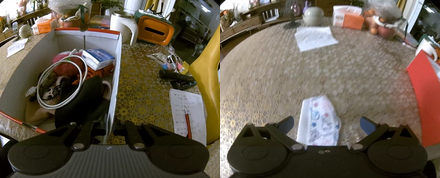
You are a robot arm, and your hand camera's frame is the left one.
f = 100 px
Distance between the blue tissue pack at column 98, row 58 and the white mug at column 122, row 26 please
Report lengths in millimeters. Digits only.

220

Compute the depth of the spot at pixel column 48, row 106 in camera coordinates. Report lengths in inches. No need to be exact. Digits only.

6

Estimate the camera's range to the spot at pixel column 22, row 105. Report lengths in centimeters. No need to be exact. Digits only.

17

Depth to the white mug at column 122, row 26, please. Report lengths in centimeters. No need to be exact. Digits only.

32

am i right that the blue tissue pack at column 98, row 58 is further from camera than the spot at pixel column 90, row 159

Yes.

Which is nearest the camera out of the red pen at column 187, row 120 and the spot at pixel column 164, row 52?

red pen at column 187, row 120

